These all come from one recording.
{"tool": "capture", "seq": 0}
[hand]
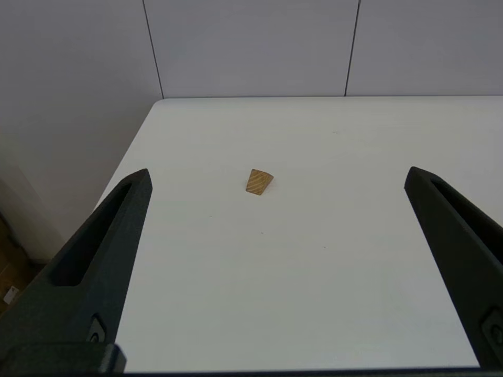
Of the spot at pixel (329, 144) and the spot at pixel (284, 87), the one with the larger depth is the spot at pixel (284, 87).
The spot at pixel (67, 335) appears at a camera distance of 6.4cm.
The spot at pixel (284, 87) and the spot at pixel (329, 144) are 20.9cm apart.
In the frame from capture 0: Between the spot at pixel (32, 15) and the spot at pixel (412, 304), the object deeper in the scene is the spot at pixel (32, 15).
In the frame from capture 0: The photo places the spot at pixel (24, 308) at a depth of 6.8cm.
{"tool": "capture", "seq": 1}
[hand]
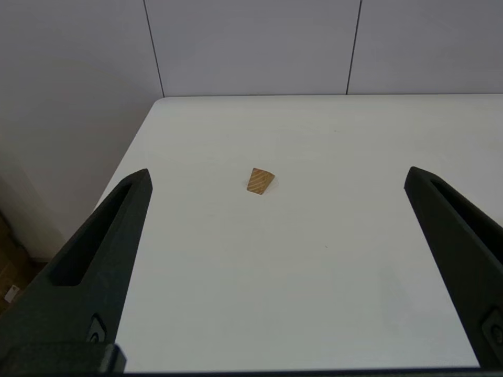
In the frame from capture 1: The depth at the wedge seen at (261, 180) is 49.1cm.
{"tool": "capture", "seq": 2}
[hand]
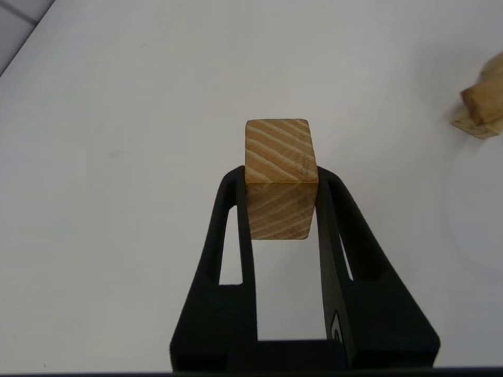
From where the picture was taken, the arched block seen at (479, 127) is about 26.5cm away.
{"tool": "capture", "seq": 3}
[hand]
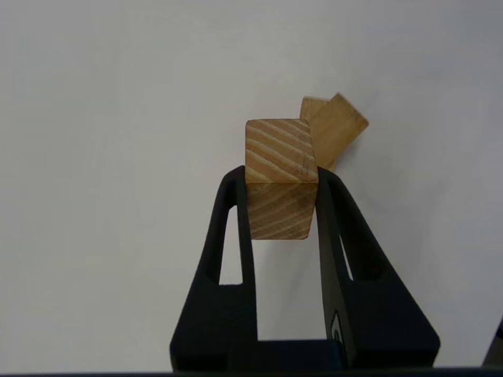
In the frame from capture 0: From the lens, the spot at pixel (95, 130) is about 81.2cm away.
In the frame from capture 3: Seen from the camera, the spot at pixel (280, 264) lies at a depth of 27.0cm.
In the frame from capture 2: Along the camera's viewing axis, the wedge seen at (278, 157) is 12.3cm out.
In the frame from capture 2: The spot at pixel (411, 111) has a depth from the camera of 29.7cm.
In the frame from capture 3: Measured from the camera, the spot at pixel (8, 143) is 29.3cm away.
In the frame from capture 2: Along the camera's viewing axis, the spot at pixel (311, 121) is 31.1cm out.
